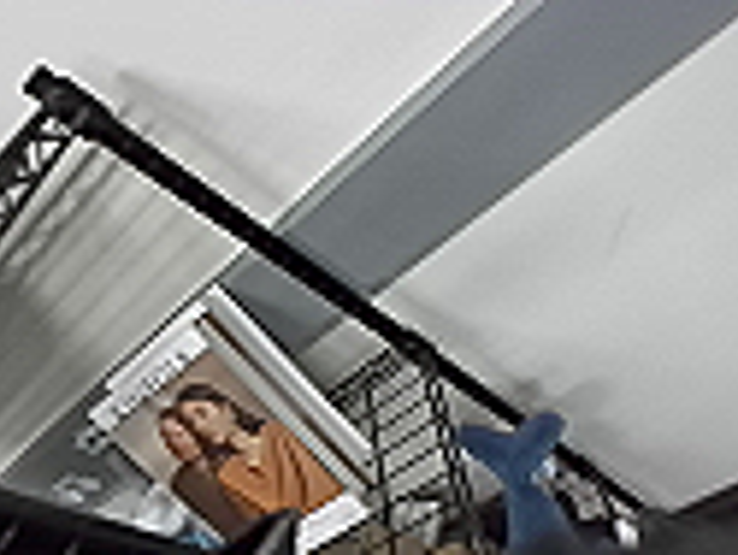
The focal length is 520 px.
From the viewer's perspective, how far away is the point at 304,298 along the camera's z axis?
22.69 inches

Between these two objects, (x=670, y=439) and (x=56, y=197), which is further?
(x=670, y=439)

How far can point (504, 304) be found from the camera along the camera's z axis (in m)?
0.659

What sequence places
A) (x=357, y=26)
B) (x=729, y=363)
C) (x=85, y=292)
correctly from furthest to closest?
1. (x=729, y=363)
2. (x=85, y=292)
3. (x=357, y=26)

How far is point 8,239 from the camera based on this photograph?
53.6 cm

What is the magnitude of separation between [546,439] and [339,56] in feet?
1.693

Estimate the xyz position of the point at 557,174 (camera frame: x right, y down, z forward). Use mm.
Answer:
(200, -109, 537)

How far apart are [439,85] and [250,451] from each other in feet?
1.294

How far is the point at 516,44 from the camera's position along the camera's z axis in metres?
0.436

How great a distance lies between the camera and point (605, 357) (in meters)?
0.743

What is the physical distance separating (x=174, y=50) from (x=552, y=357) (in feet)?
1.978

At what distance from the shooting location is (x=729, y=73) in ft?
1.594

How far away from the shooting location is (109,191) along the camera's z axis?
51.7cm

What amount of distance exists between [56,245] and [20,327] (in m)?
0.130

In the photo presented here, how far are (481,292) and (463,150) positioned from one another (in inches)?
8.37

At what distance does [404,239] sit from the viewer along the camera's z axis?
54.5cm

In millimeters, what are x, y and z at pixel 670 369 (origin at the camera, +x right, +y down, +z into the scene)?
(462, 140, 769)

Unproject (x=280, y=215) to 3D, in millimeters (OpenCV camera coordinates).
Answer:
(-93, -65, 548)

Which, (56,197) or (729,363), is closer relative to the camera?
(56,197)

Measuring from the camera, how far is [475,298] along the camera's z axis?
0.646 meters

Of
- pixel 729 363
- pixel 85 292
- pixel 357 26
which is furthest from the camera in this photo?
pixel 729 363

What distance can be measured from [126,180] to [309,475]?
1.130 ft
